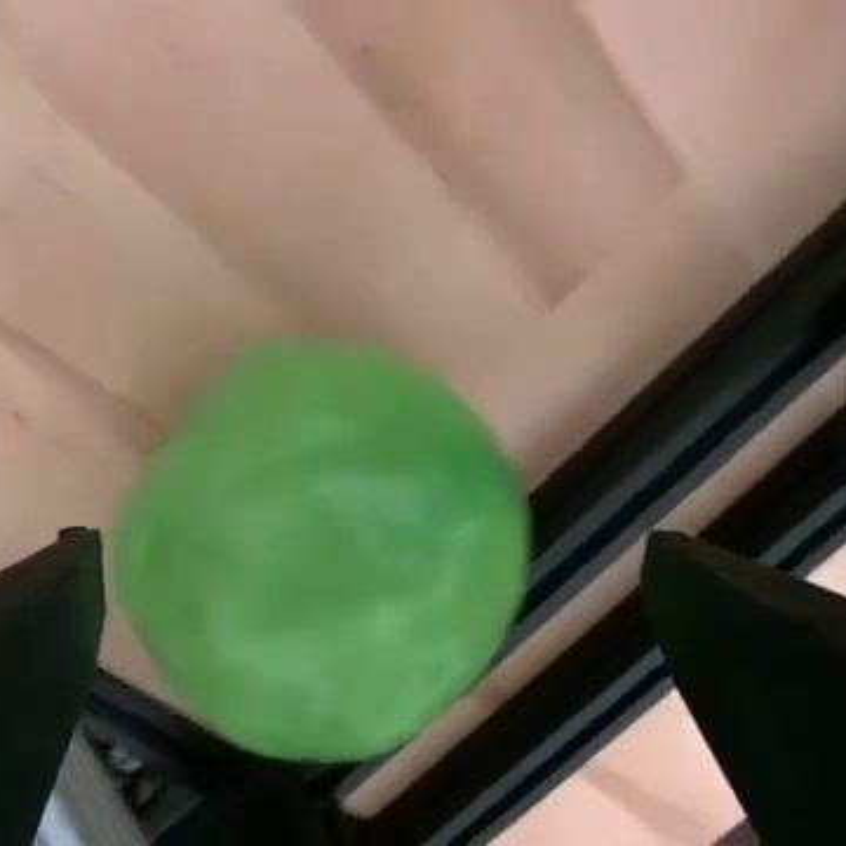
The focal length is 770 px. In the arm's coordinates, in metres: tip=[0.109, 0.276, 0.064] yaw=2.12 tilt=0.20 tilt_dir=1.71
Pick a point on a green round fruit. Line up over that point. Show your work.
Green round fruit: pixel (320, 553)
Spot straight below the gripper: (351, 469)
Offset right in the image ≈ -0.007 m
Offset up in the image ≈ -0.013 m
Image right, in the arm's axes = (cos(yaw), sin(yaw)) = (cos(2.12), sin(2.12)) = (-0.522, 0.853)
Image up, in the arm's axes = (-sin(yaw), cos(yaw)) = (-0.853, -0.522)
Move = offset right × image right + offset up × image up = -0.007 × (-0.522, 0.853) + (-0.013) × (-0.853, -0.522) = (0.015, 0.001) m
Goal = tip + move = (0.109, 0.276) + (0.015, 0.001) = (0.124, 0.277) m
Length of the move = √(0.015² + 0.001²) = 0.015 m
Lined up before the move (within 0.02 m)? 0.015 < 0.02, so yes
